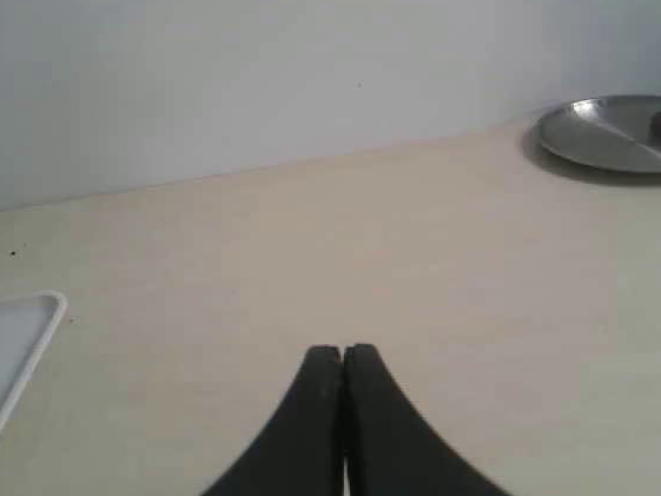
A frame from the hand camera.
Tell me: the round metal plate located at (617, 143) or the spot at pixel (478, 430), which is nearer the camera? the spot at pixel (478, 430)
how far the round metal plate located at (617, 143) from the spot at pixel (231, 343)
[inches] 17.8 in
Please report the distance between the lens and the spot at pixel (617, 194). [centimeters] 53.1 cm
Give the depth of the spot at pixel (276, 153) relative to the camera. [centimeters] 67.1 cm
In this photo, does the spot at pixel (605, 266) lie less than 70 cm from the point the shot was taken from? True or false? true
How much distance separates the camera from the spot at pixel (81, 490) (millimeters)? 330 mm
